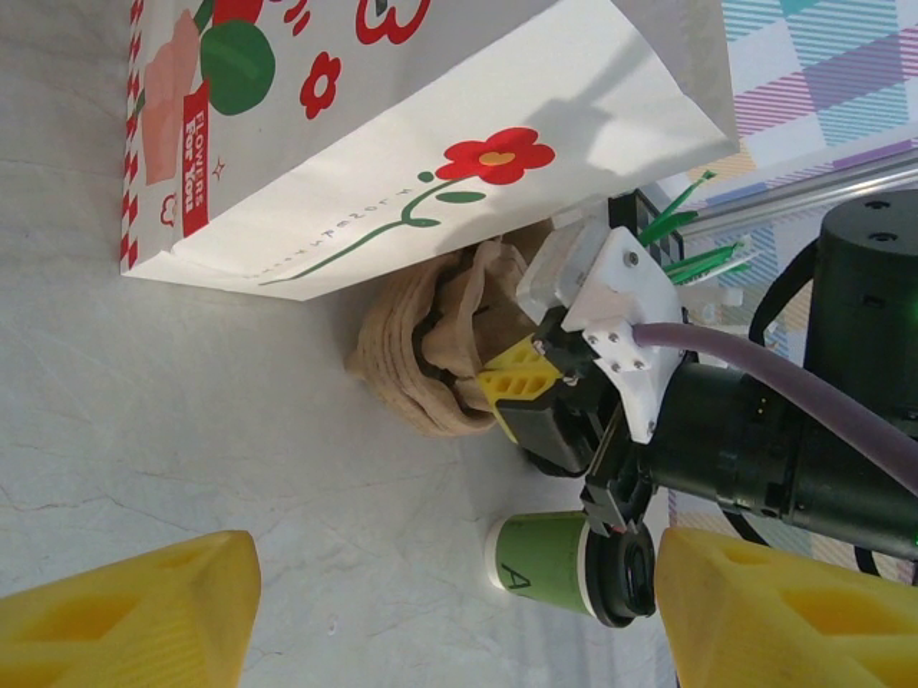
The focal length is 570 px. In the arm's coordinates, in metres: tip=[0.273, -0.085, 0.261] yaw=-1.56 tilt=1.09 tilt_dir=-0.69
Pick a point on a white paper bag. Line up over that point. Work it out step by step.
White paper bag: pixel (323, 144)
Where the gripper would land: (16, 532)
Offset right in the picture ≈ 0.014 m
Offset up in the picture ≈ 0.119 m
Picture right, in the arm's axes = (cos(yaw), sin(yaw)) = (cos(-1.56), sin(-1.56)) = (0.011, -1.000)
Picture up, in the arm's axes = (-sin(yaw), cos(yaw)) = (1.000, 0.011)
Move = offset right × picture right + offset up × picture up = 0.014 × (0.011, -1.000) + 0.119 × (1.000, 0.011) = (0.119, -0.013) m
New position = tip + move = (0.273, -0.085) + (0.119, -0.013) = (0.392, -0.098) m
Distance to move = √(0.119² + (-0.013)²) = 0.120 m
Lined up already (within 0.02 m)? 0.120 ≥ 0.02, so no
